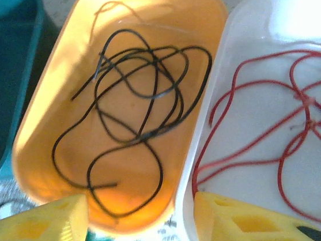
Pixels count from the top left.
How far forward along the gripper's pointing direction does the white bin at pixel (263, 15) sit relative to the gripper's fingertips? 16.7 cm
Which way is the orange bin at pixel (183, 10), left or right of the gripper jaws? right
How far apart sideways are the gripper tips and the white bin at pixel (263, 15), and in what direction? right: 12.1 cm
Would the gripper still be short of the orange bin at pixel (183, 10) after advancing 13 cm in the direction it points? Write 1 for yes and 0 for no. 1
End effector frame, image vertical: up or down toward the orange bin at pixel (183, 10)? up
